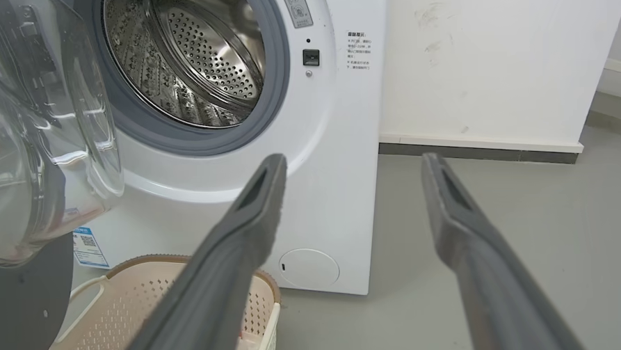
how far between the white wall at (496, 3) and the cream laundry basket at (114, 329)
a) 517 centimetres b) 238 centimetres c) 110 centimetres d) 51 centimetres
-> c
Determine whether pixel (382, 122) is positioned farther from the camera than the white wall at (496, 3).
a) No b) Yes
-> b
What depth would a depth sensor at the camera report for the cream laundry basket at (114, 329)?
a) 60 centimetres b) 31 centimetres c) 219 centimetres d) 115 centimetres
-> a
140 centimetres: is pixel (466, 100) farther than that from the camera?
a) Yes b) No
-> b
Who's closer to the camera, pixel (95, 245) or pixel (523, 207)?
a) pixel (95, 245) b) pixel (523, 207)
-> a
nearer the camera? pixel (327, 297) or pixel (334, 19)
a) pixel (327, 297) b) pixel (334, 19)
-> b
